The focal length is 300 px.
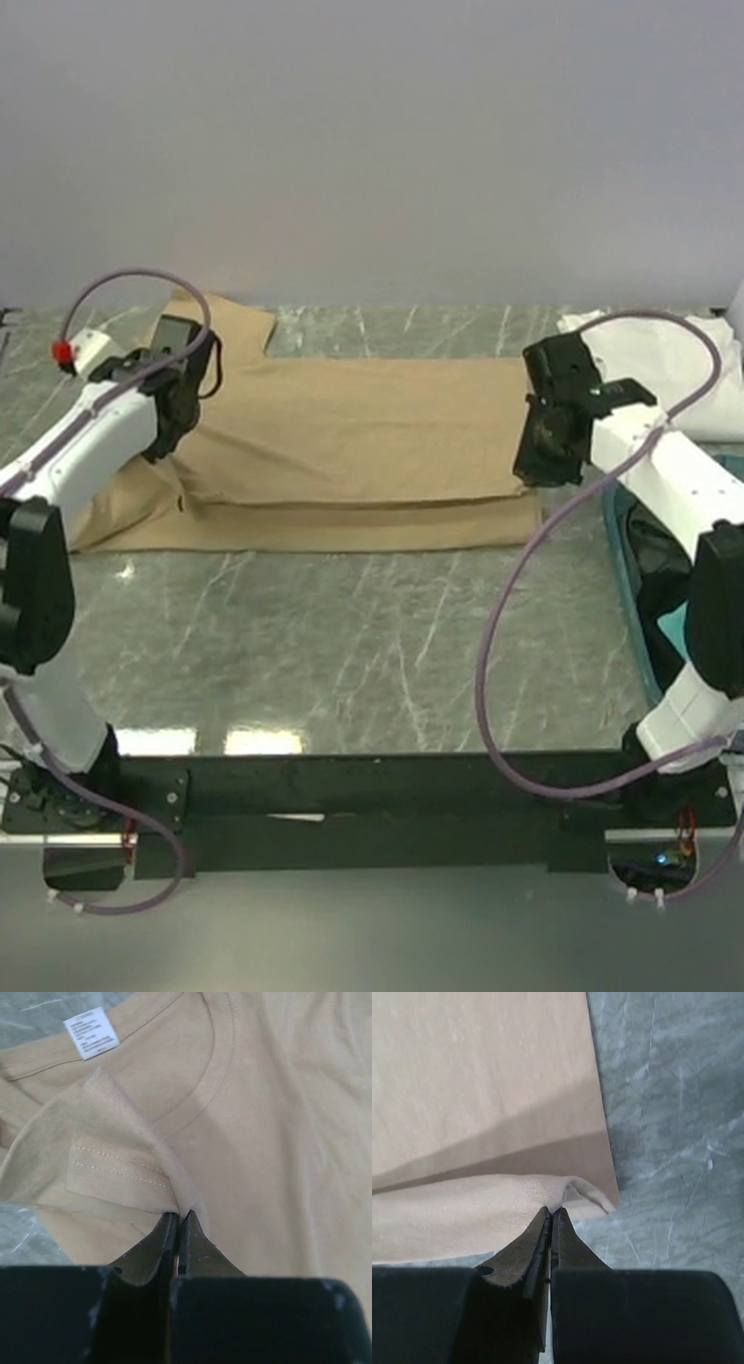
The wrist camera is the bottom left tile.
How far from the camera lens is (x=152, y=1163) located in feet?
0.47

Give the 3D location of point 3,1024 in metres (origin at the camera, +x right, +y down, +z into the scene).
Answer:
(-0.137, -0.115, 0.230)

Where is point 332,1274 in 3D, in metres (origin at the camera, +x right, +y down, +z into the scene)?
(0.138, 0.091, 0.279)

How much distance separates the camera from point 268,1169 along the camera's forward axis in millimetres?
262

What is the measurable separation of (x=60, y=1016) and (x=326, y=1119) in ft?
0.77

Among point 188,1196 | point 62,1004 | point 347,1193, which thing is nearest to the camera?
point 188,1196

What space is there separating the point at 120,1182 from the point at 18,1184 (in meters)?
0.10

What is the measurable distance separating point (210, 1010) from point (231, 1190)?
0.15m

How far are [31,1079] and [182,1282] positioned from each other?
0.821 feet

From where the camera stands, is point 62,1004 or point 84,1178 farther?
point 62,1004

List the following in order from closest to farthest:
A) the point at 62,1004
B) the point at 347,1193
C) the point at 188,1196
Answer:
the point at 188,1196 → the point at 62,1004 → the point at 347,1193

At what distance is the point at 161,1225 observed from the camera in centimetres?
11.9

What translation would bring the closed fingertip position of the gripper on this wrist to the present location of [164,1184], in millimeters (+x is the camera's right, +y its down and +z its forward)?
(-9, -16, -2)

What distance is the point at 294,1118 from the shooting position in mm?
260

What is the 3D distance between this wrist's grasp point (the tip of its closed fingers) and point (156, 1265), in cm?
6.9

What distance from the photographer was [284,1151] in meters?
0.26

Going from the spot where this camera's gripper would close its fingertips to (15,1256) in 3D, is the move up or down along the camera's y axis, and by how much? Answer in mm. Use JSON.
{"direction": "down", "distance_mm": 44}

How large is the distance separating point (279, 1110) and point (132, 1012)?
144mm

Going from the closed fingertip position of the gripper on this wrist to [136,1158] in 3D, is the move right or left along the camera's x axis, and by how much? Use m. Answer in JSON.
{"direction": "left", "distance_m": 0.022}

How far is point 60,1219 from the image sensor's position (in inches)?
9.76

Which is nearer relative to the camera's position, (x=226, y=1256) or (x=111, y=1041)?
(x=111, y=1041)

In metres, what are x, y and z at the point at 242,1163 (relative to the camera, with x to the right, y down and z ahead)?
(0.048, -0.012, 0.259)

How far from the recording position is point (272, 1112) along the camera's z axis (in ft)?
0.84

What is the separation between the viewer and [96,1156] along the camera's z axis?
0.473 feet

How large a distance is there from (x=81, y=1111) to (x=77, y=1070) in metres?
0.12

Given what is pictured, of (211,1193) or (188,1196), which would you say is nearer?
(188,1196)

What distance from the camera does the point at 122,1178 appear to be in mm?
146
